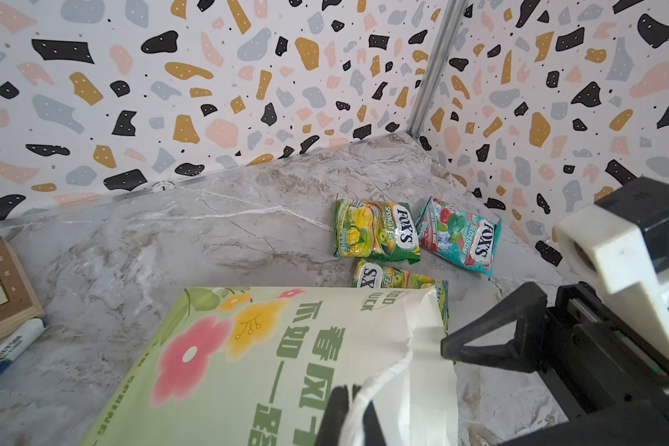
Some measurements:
range to the marker = 34cm
the teal packet located at (458, 235) tip-to-tip length = 14cm
